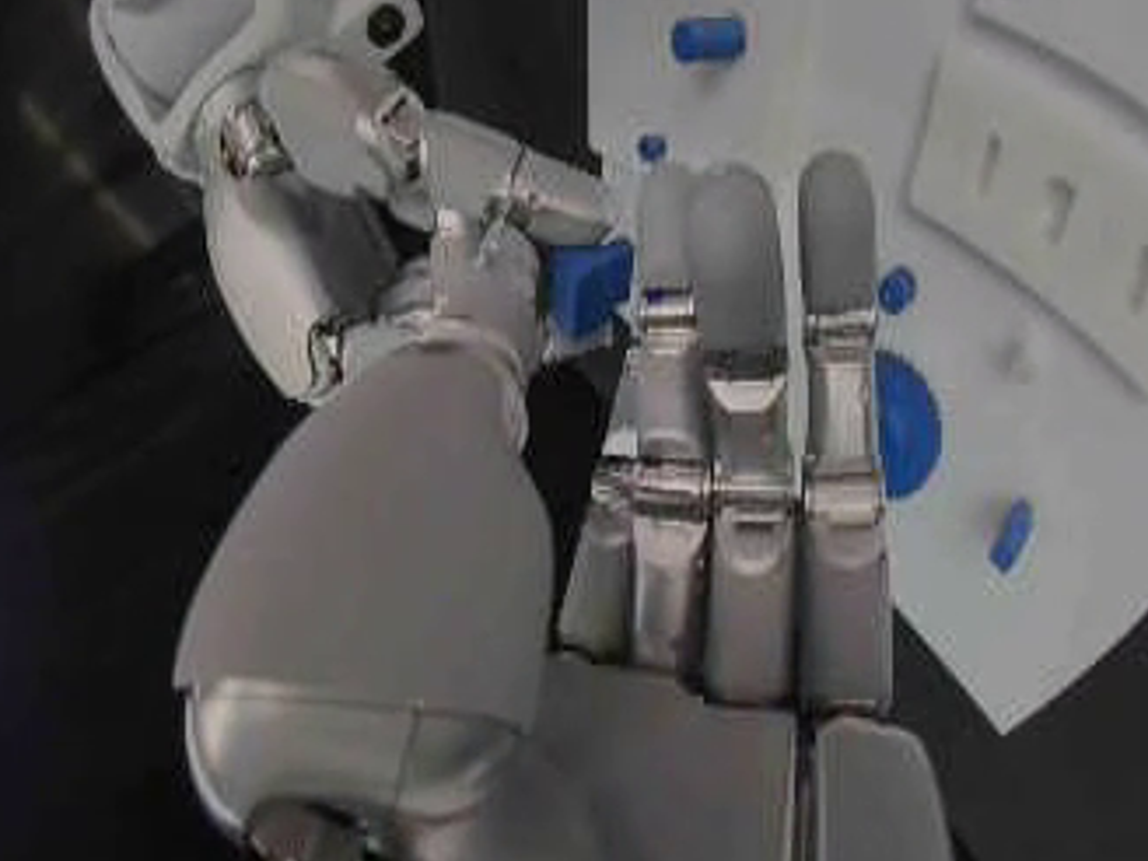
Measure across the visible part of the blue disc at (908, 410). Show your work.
Physical span ~ 5.1 cm
Edge pixels: (908, 362), (908, 495)
Apparent span = 495 - 362 = 133 px
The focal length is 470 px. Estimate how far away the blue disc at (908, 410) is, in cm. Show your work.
Distance = focal length * physical span / apparent span = 470 * 5.1 / 133 = 18.0 cm
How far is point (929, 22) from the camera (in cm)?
12.2
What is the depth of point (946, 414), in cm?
16.7
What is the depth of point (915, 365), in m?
0.18
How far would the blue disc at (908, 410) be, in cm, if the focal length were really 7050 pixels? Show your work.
Distance = focal length * physical span / apparent span = 7050 * 5.1 / 133 = 270.3 cm
